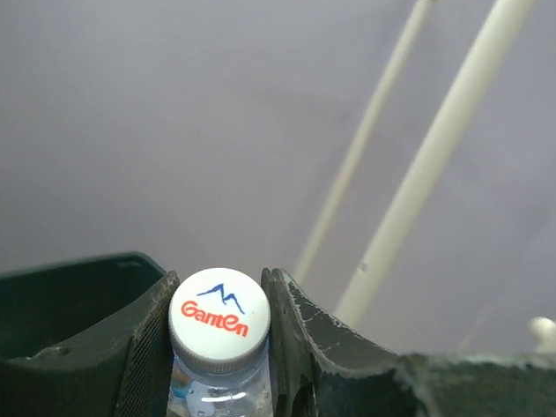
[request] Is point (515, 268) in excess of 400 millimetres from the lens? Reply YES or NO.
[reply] YES
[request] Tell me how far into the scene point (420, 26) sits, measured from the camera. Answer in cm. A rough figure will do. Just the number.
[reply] 64
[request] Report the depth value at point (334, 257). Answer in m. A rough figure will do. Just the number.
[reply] 0.84
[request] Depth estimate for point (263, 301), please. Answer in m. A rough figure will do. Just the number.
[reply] 0.11
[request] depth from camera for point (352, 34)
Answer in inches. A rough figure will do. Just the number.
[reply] 26
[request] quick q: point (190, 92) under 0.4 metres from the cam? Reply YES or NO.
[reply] NO
